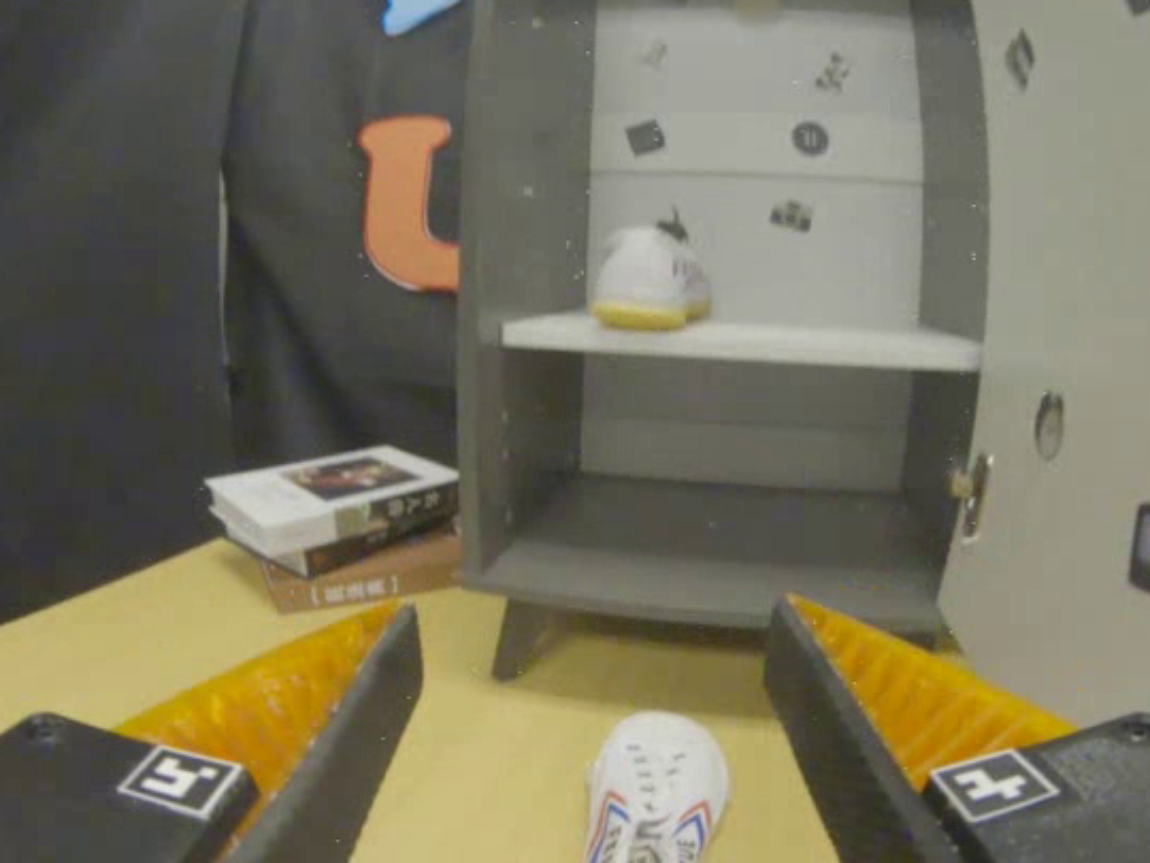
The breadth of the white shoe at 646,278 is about 3.2 inches.
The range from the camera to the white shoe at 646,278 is 17.9 inches.
